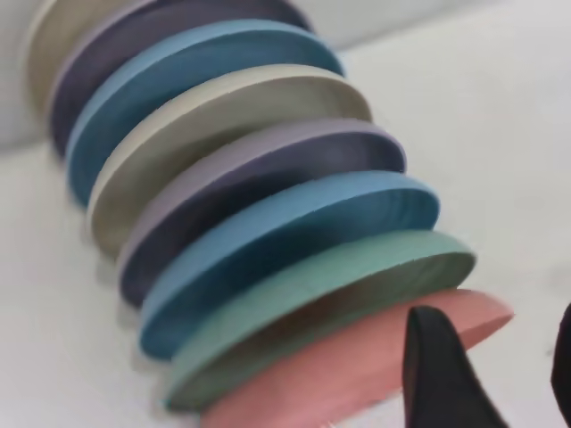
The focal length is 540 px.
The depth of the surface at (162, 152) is 27.7cm.
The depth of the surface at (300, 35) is 30.5cm.
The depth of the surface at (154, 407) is 39.0cm.
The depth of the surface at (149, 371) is 40.0cm.
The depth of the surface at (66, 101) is 33.6cm.
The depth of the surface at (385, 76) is 53.6cm.
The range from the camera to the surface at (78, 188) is 33.0cm.
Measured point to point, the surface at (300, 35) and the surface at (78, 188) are 15.9cm apart.
